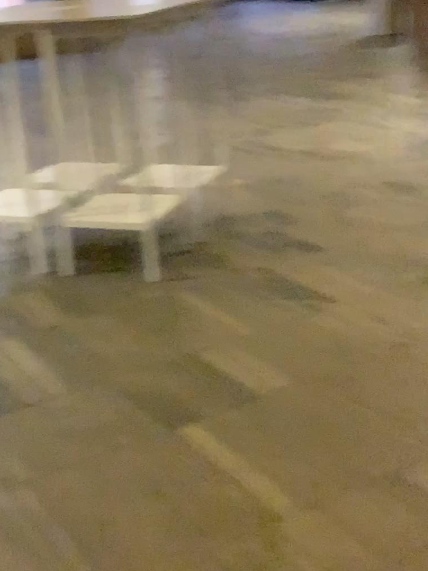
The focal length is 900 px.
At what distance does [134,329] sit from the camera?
145 inches

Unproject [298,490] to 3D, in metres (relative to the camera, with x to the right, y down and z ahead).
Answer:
(0.24, 0.58, 2.55)

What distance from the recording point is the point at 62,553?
7.64ft

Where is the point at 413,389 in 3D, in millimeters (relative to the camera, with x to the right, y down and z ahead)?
(676, 353, 3073)

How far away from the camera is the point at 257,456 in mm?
2731

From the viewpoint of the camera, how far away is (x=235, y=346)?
3.47m

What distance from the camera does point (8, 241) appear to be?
191 inches

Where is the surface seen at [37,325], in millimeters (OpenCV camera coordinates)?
(-744, 170, 3767)

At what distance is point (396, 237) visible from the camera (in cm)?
450

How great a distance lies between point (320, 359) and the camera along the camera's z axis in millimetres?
3321

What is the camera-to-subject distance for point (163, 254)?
178 inches

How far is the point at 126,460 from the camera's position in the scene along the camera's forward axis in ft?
9.03
